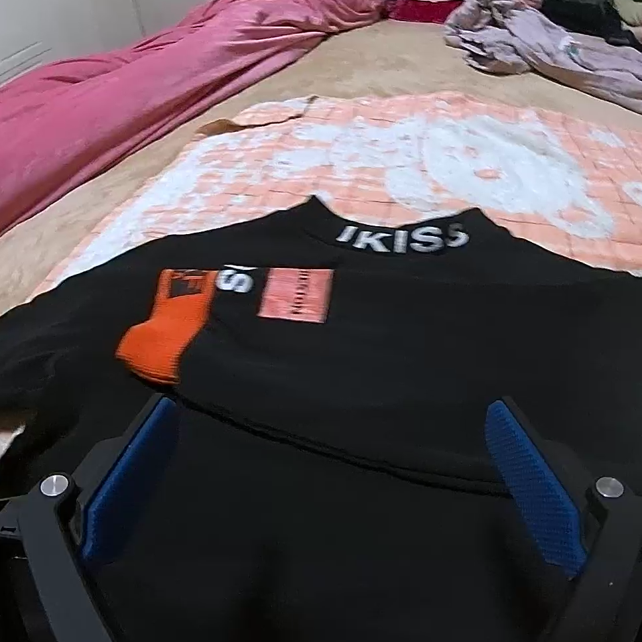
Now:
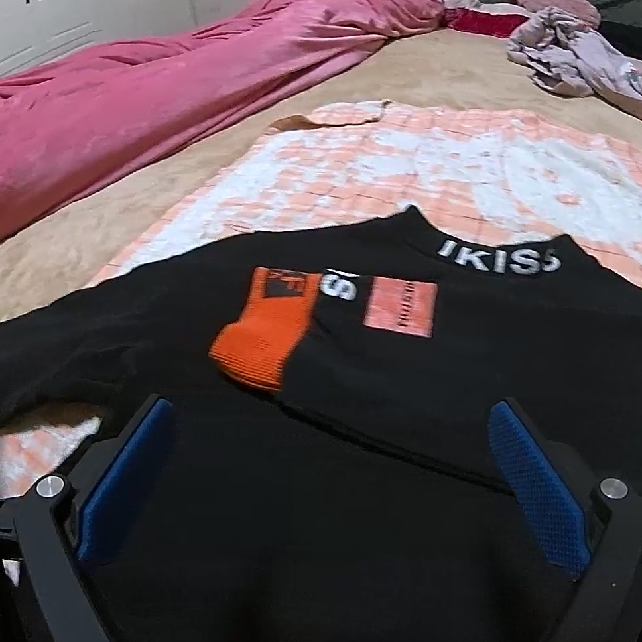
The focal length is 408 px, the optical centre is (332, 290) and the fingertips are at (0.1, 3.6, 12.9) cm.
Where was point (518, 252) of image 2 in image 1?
[419, 230]
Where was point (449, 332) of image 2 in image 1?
[347, 317]
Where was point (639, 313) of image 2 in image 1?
[558, 282]
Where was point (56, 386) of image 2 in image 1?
out of view
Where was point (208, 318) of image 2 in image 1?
[122, 321]
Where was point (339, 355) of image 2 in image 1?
[235, 348]
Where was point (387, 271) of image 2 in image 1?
[285, 261]
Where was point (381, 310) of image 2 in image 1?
[276, 299]
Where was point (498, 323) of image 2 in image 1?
[396, 303]
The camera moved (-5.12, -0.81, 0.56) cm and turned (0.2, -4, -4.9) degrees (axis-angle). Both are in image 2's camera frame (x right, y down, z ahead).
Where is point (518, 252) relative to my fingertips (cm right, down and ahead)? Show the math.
In image 1: (419, 230)
Lens distortion: too large to triangulate
Depth by eye ≈ 28.2 cm
Right of the camera ≈ 13.9 cm
Down from the camera ≈ -2.9 cm
From the fingertips = (right, down, depth) - fingertips = (13.9, -2.9, 28.2) - (0.1, 3.6, 12.9) = (13.8, -6.5, 15.3) cm
Would the fingertips close on that exact spot? no
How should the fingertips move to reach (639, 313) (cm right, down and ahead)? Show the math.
In image 1: (558, 282)
Lens distortion: too large to triangulate
Depth by eye ≈ 23.6 cm
Right of the camera ≈ 22.5 cm
Down from the camera ≈ 1.7 cm
From the fingertips = (right, down, depth) - fingertips = (22.5, 1.7, 23.6) - (0.1, 3.6, 12.9) = (22.4, -1.9, 10.7) cm
Would the fingertips close on that exact spot? no
